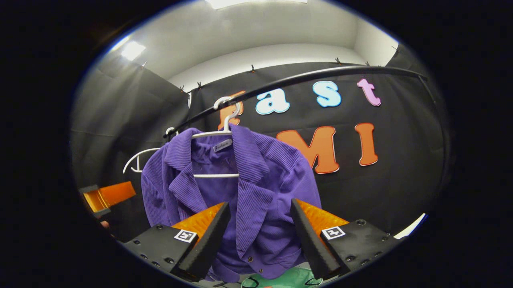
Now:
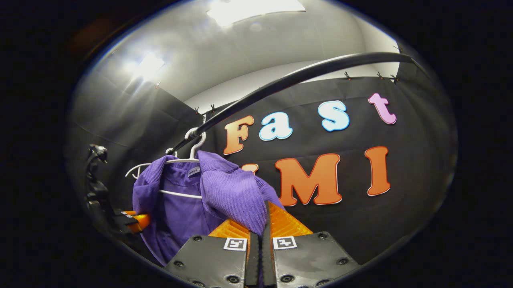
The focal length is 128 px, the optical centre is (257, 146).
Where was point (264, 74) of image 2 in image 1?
[249, 51]
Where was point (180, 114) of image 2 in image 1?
[166, 94]
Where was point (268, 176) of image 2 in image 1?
hidden
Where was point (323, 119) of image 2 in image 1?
[317, 96]
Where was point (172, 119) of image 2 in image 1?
[157, 100]
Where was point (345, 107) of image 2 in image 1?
[337, 87]
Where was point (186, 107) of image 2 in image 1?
[171, 86]
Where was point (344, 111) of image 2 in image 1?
[336, 91]
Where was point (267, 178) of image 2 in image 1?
hidden
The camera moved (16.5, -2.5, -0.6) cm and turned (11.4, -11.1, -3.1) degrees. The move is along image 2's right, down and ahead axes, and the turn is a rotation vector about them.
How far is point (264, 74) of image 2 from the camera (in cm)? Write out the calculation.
Same point in image 1: (249, 51)
Lens distortion: too large to triangulate
Depth ≈ 186.5 cm
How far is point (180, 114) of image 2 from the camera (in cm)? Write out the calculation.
Same point in image 1: (166, 94)
Lens distortion: too large to triangulate
Depth ≈ 106.1 cm
